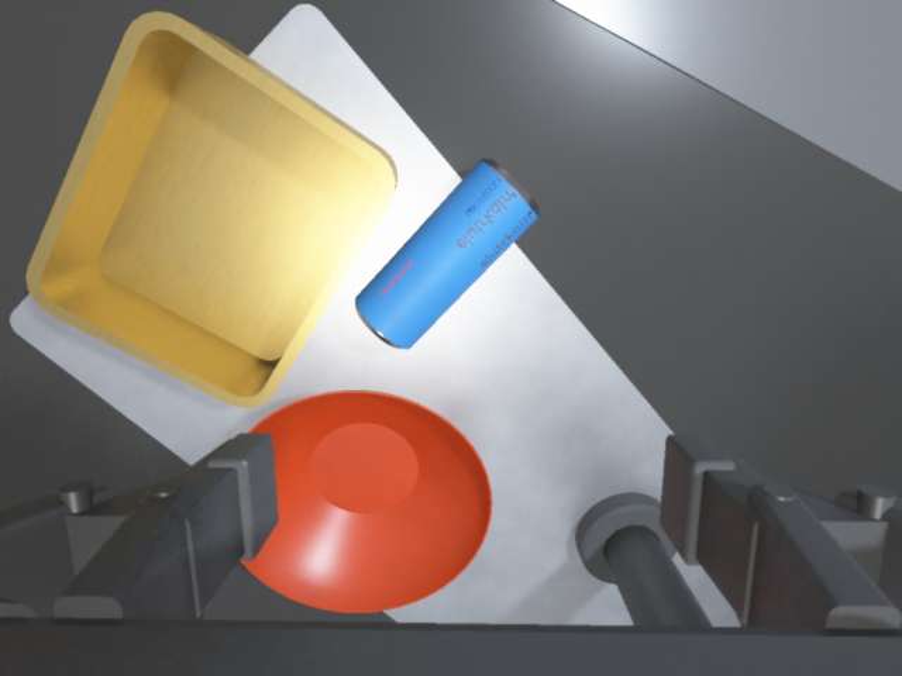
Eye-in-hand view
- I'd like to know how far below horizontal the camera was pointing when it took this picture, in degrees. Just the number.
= 69
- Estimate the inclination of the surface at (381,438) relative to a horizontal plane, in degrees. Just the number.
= 0
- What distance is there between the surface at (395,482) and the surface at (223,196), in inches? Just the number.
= 10
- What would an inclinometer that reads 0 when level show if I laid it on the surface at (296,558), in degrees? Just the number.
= 45
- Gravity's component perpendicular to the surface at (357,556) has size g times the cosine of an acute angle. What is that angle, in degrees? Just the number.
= 40
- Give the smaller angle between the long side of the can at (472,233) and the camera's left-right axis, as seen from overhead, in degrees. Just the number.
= 47
